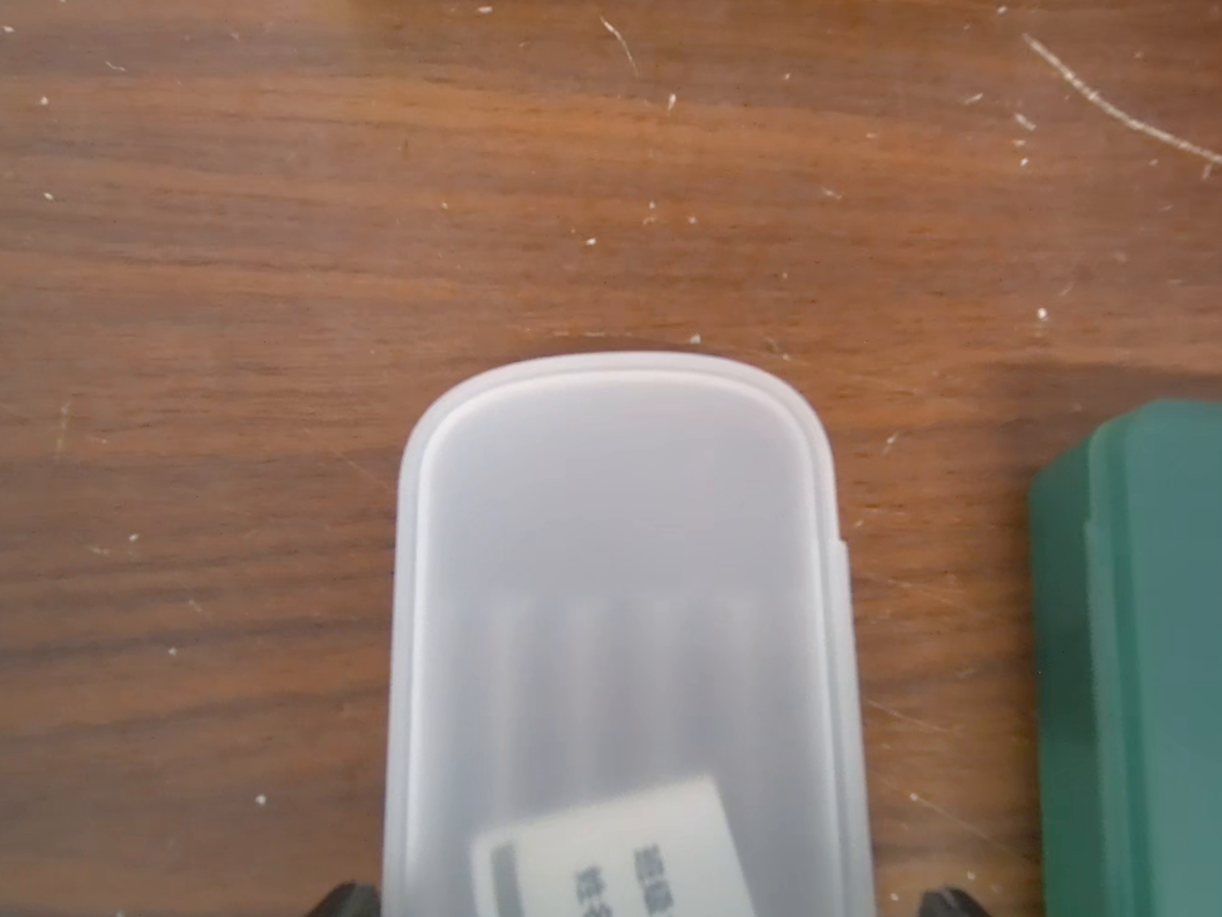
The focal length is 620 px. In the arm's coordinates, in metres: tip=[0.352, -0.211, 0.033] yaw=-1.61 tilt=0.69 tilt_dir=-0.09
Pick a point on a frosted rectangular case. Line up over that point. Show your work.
Frosted rectangular case: at (627, 683)
Where the gripper would land: (656, 893)
Error right in the image ≈ -0.005 m
Error up in the image ≈ 0.029 m
Image right, in the arm's axes = (cos(yaw), sin(yaw)) = (cos(-1.61), sin(-1.61)) = (-0.039, -0.999)
Image up, in the arm's axes = (-sin(yaw), cos(yaw)) = (0.999, -0.039)
Move = error right * image right + error up * image up = -0.005 * (-0.039, -0.999) + 0.029 * (0.999, -0.039) = (0.029, 0.004) m
Target = tip + move = (0.352, -0.211) + (0.029, 0.004) = (0.381, -0.207) m
Length of the move = sqrt(0.029^2 + 0.004^2) = 0.029 m
Lined up already (within 0.02 m)? 0.029 >= 0.02, so no
